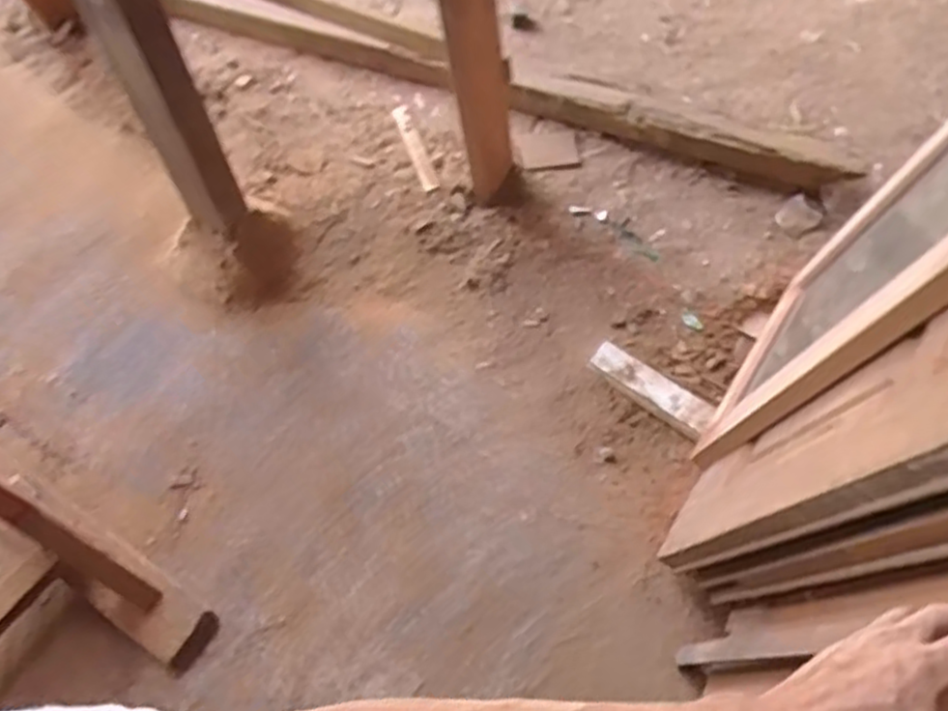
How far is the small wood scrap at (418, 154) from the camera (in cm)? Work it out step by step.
Opposite edges: (398, 106), (433, 190)
True size: about 22.8 cm
Size in pixels = sqrt((433 - 398)^2 + (190 - 106)^2) = 91 px
Focal length: about 760 px
Distance = focal length * true size / size in pixels = 760 * 22.8 / 91 = 190.4 cm
